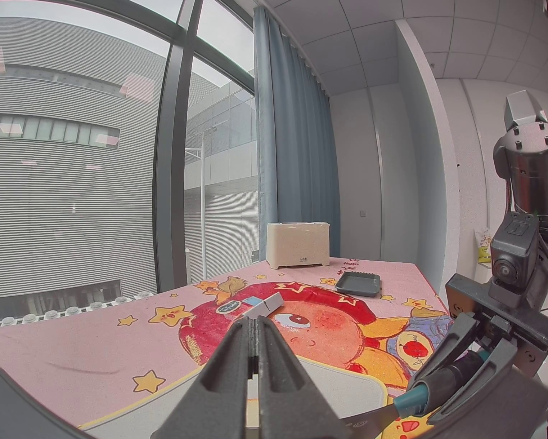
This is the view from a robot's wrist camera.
Q: Which one is closer to the lens, the spot at pixel 327,87 or the spot at pixel 139,90, in this image?
A: The spot at pixel 139,90
Q: Tell me which of the spot at pixel 277,61 and the spot at pixel 108,274 sits nearer to the lens.
A: The spot at pixel 108,274
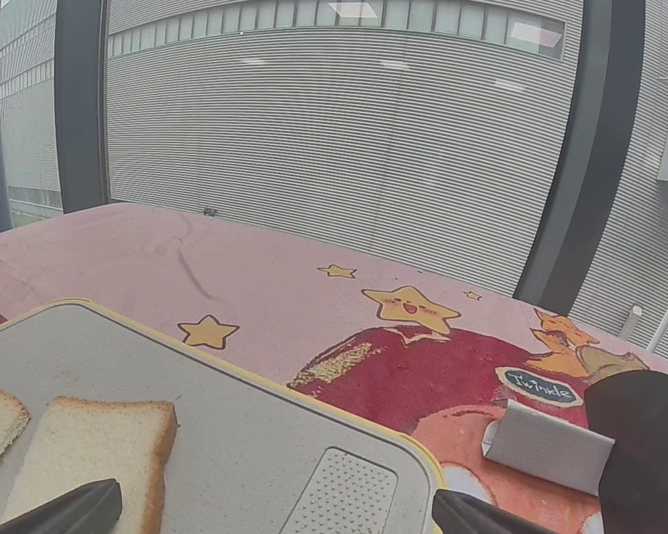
Q: Which one is closer to the lens, the spot at pixel 372,404 or the spot at pixel 441,292, in this image?
A: The spot at pixel 372,404
Q: Tell me which of the spot at pixel 374,329 and the spot at pixel 29,66 sits nearer to the lens.
A: The spot at pixel 374,329
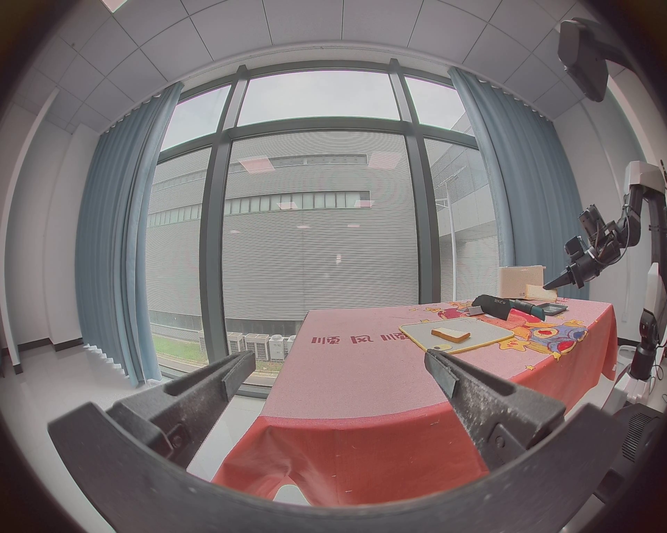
Q: Which one is closer to the lens, the spot at pixel 400,359 or the spot at pixel 410,144, in this image?
A: The spot at pixel 400,359
Q: Tell me which of the spot at pixel 318,338 and the spot at pixel 302,129 sits nearer to the lens.
A: The spot at pixel 318,338
